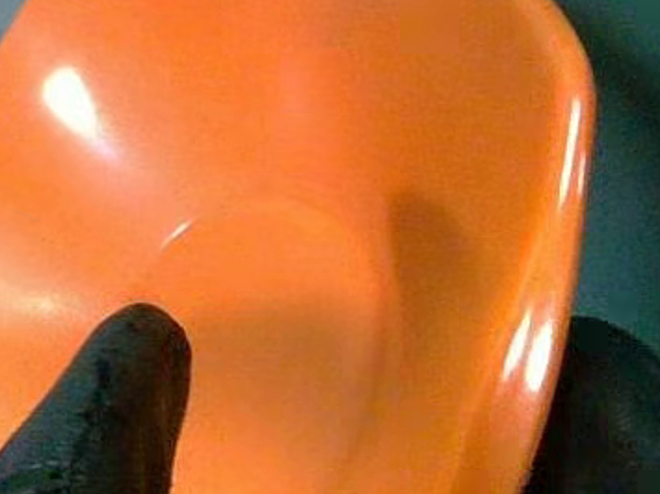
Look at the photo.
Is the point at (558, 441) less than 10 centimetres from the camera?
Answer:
yes
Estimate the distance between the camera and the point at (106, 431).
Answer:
7.0 centimetres
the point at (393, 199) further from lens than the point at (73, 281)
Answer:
no
